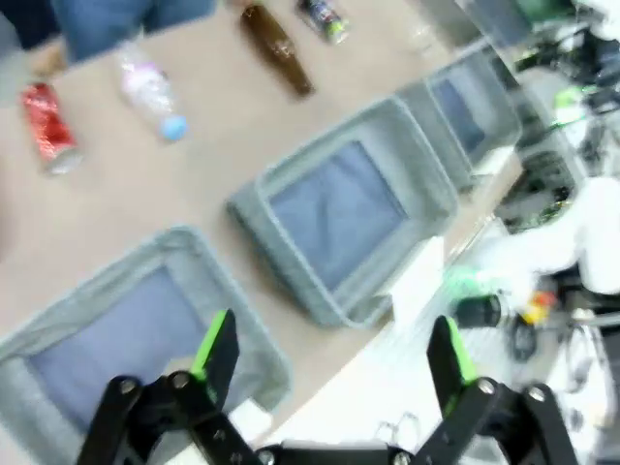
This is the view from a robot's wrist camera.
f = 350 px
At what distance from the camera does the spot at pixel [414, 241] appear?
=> 57.7 cm
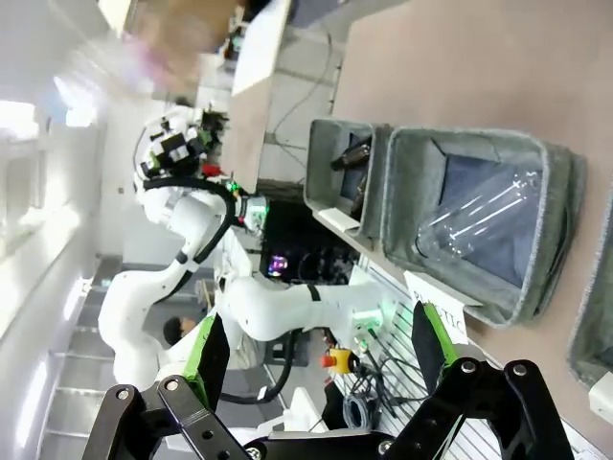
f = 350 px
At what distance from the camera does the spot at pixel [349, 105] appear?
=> 87.9 cm
